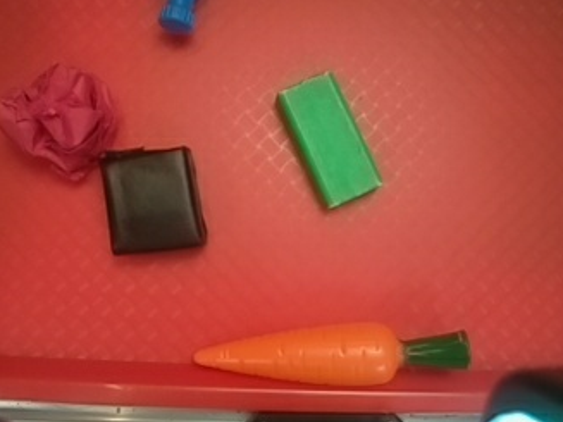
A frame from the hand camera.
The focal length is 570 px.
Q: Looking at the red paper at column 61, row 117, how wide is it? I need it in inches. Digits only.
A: 1.7
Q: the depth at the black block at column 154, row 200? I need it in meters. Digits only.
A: 0.253
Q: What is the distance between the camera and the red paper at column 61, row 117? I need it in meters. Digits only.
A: 0.236
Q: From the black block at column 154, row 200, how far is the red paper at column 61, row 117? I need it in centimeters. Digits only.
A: 5.2
